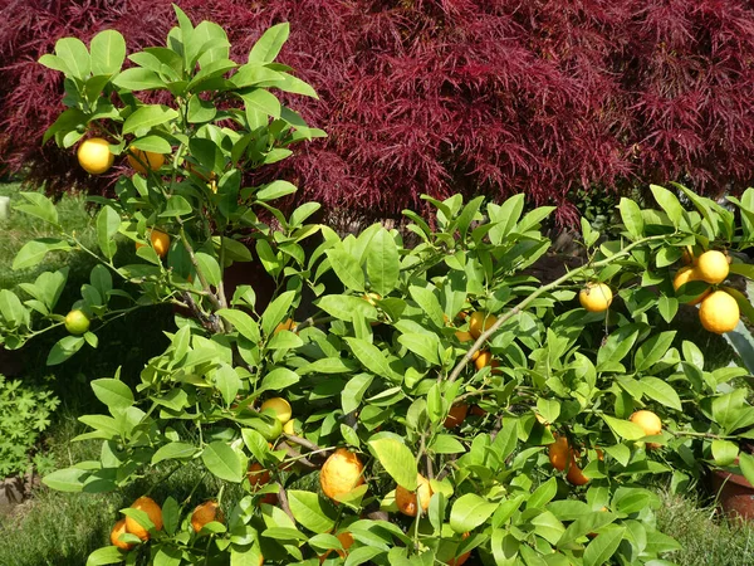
Question: Can you tell me whether the thin twig at pixel <533, 297> or the green leaf at pixel <382, 263> is the bigger object?
Answer: the thin twig

Question: I need the width of the green leaf at pixel <382, 263>. (Unit: m)
Answer: approx. 0.04 metres

Question: what depth is the ripe lemon at pixel <341, 473> at
(Unit: m)
Answer: approx. 1.64 metres

Question: What's the actual width across the ripe lemon at pixel <341, 473> (m)?
Answer: approx. 0.05 metres

Question: How much distance separates the camera from the green leaf at pixel <382, 263> (m)?
Answer: approx. 1.69 metres

